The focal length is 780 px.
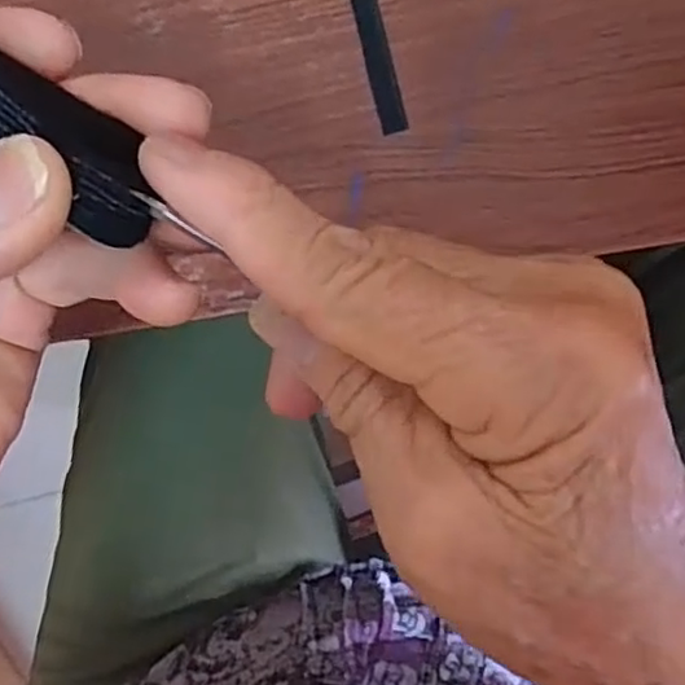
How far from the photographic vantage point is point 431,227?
27.9 centimetres

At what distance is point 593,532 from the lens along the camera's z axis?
129 millimetres

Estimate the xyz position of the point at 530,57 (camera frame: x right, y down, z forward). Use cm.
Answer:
(6.8, -10.3, 27.8)

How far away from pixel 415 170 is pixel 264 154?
2.13 inches

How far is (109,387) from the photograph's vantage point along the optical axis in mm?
383

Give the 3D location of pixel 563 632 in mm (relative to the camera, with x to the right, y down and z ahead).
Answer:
(37, 49, 138)

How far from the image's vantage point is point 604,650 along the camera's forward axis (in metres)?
0.139

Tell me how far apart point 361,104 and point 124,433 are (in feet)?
0.655

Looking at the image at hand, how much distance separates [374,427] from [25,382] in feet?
0.297

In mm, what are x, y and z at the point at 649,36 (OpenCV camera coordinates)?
(111, -111, 280)

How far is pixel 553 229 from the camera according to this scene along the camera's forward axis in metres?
0.278

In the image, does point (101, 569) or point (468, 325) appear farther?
point (101, 569)

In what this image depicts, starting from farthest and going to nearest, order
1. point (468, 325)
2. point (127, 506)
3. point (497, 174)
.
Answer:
point (127, 506) → point (497, 174) → point (468, 325)

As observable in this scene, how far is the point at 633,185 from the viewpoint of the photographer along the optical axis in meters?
0.279

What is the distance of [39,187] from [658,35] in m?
0.239

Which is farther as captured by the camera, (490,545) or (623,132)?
(623,132)

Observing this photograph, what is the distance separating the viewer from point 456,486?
135 mm

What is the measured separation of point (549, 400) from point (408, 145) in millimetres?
173

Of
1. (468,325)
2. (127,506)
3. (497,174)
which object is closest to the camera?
(468,325)

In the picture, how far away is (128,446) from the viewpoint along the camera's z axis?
37.9 centimetres

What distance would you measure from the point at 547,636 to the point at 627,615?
1.4cm

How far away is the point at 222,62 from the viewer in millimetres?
278

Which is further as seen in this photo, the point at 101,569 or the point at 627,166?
the point at 101,569
